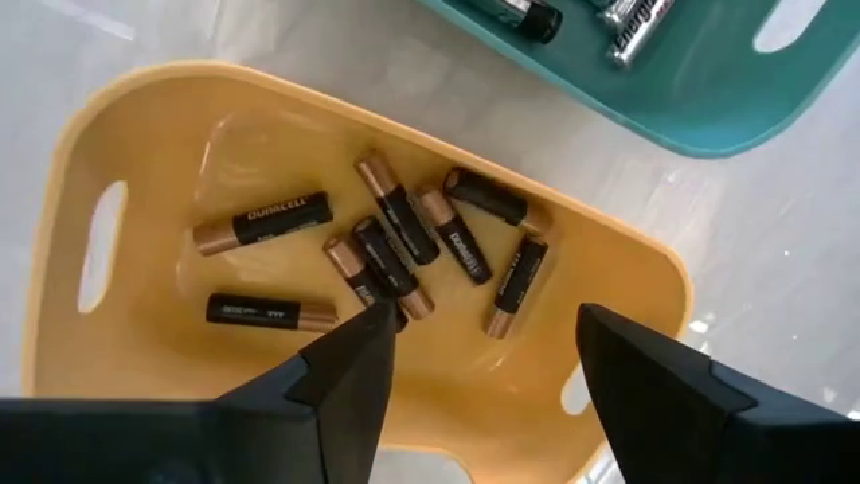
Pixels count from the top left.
1. The silvery battery at (632,46) doesn't move. Which way, right or left, does the yellow tray at (278,136) need to travel in the image to reach it?
right
2. If the robot picked up the AA battery at (303,213), which horizontal direction would it need to carry it to reach the silvery battery at (632,46)?
right
3. Which way does the silvery battery at (632,46) have to go in the picture to reach the yellow tray at (278,136)? Up or down?
down
4. If the robot picked up the yellow tray at (278,136), which way would it have to carry it in the image to reach the AA battery at (303,213), down or up?
down
5. Is 9 cm of forward travel enough to carry the fingertips beyond the point where they line up with the silvery battery at (632,46)? (Y/N)
Y
